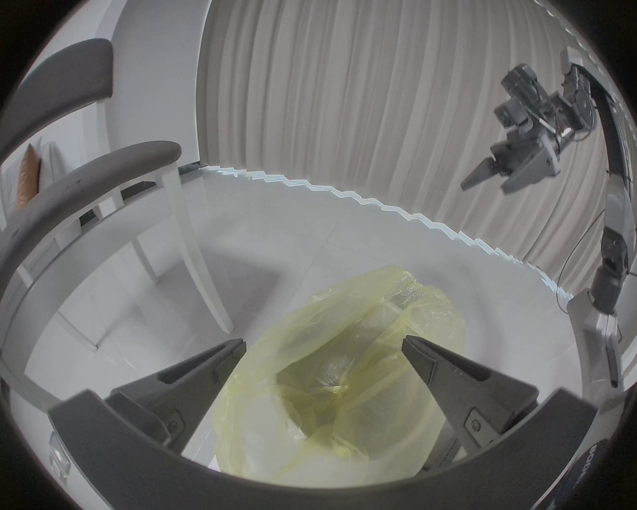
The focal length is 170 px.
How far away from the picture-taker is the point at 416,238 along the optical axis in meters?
0.957

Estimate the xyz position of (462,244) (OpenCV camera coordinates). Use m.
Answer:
(1.035, -0.084, 1.022)

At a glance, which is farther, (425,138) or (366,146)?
(366,146)

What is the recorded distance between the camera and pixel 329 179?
1.326 meters

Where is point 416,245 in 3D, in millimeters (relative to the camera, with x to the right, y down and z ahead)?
(554, -59, 899)

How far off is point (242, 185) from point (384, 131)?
1.136m

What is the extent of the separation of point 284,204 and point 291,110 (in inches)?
31.09

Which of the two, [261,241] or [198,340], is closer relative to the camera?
[198,340]

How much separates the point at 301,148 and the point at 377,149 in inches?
23.38

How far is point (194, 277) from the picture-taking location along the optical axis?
0.271 m

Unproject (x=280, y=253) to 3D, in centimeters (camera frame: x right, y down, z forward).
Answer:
(-15.9, -1.1, 69.2)

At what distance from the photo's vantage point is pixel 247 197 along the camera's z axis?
109.3 centimetres

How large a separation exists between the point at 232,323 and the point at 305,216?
0.702 meters

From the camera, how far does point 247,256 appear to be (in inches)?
25.51

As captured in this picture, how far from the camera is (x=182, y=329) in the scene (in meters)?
0.383

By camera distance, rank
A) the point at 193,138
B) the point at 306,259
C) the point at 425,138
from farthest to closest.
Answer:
the point at 193,138, the point at 425,138, the point at 306,259

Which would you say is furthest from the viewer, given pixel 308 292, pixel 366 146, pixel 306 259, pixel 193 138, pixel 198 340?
pixel 193 138

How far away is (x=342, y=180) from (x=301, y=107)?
2.136ft

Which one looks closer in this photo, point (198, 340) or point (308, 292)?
point (198, 340)

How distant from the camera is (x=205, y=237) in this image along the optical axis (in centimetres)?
70.6

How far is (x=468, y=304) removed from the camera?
59.7cm

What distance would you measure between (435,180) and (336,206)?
0.733 meters

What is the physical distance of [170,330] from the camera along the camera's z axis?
370 millimetres
